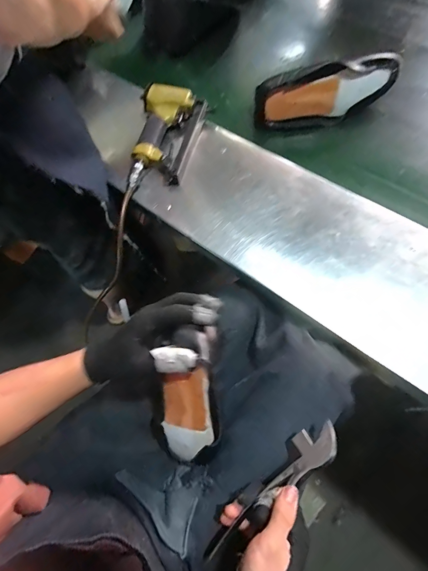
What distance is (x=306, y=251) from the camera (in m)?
0.51

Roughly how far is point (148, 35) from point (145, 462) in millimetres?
906

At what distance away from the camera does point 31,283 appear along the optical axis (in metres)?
1.39

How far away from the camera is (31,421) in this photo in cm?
37.7

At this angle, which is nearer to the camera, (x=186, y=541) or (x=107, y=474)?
(x=186, y=541)

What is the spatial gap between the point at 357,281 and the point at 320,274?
0.175ft

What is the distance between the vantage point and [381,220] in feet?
1.68

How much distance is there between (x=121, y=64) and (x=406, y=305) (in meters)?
0.82

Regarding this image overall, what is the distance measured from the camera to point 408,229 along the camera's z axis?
0.50 metres

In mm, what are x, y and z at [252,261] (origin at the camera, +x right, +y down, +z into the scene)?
(60, -38, 509)

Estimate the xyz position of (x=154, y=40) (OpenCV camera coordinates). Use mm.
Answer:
(-141, -584, 763)

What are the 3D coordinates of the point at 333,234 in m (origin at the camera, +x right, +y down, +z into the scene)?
(0.192, -0.081, 0.512)

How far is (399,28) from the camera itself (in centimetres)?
73.2

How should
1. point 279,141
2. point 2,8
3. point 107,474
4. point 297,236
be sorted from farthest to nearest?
point 279,141, point 297,236, point 107,474, point 2,8

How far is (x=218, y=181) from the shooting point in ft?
1.90

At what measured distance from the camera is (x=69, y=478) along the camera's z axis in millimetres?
423

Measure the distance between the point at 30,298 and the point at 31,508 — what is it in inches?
51.75

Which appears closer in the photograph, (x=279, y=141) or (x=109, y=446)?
(x=109, y=446)

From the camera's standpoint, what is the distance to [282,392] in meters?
0.43

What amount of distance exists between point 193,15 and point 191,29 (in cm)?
2.6

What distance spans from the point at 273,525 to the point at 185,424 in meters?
0.14

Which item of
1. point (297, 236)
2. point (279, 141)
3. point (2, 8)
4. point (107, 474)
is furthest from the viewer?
point (279, 141)

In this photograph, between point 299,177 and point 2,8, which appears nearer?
point 2,8
